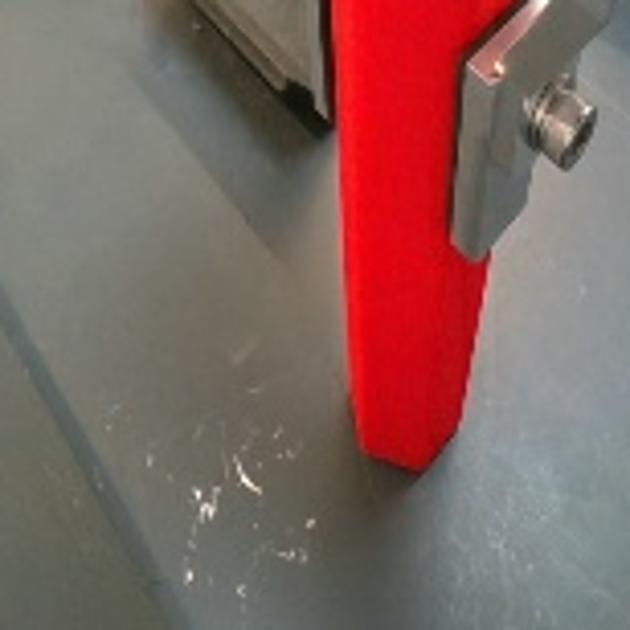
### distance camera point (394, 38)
About 11.5 centimeters

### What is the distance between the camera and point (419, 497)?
About 21.8 centimeters

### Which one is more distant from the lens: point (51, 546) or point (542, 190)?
Point (542, 190)

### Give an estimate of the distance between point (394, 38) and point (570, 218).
About 17.1 centimeters

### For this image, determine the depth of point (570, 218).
About 25.8 centimeters

